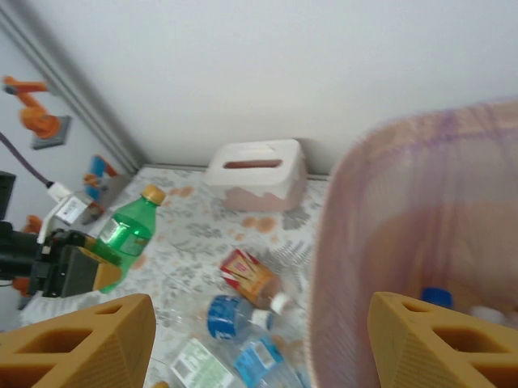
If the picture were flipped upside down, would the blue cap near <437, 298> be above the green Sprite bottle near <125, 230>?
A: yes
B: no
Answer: A
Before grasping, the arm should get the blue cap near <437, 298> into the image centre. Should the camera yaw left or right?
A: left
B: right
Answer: B
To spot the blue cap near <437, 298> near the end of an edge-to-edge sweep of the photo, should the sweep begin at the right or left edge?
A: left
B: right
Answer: A
